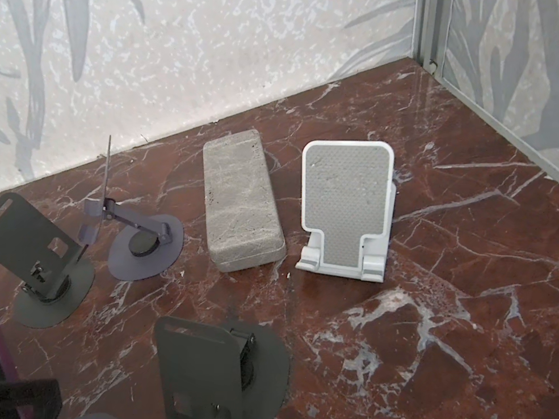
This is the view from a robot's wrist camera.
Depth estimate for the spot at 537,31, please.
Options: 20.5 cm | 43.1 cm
43.1 cm
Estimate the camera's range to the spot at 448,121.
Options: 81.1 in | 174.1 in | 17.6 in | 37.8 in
17.6 in
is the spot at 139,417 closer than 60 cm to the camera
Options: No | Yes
Yes
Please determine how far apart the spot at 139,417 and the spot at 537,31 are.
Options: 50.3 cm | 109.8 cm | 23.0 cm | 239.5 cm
50.3 cm
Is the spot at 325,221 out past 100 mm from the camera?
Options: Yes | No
Yes
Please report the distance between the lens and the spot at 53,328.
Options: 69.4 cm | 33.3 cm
33.3 cm
